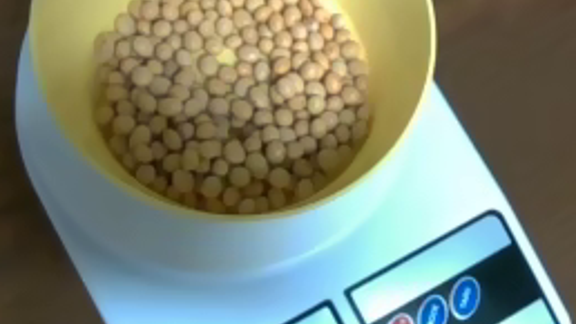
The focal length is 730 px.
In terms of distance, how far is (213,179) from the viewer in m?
0.231

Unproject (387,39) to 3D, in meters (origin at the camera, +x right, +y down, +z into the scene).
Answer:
(0.033, -0.040, 0.248)

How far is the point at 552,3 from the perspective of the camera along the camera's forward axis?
327mm

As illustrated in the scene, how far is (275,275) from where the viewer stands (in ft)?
0.831

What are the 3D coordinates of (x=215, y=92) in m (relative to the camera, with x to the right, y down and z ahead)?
(-0.024, -0.022, 0.244)

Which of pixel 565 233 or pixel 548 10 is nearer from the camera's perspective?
pixel 565 233

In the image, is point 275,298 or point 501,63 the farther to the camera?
point 501,63

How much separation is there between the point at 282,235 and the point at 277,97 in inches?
1.83

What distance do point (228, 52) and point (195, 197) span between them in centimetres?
5.1

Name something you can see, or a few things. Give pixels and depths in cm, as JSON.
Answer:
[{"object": "scale", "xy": [144, 289], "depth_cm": 24.8}]

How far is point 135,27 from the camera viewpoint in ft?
0.825

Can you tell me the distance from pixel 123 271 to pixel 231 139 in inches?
2.35

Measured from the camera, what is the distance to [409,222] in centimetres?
26.5

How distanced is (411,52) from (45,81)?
0.110m

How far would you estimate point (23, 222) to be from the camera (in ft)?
0.909

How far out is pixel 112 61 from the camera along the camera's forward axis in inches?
9.73

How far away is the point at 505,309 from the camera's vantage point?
0.262 meters
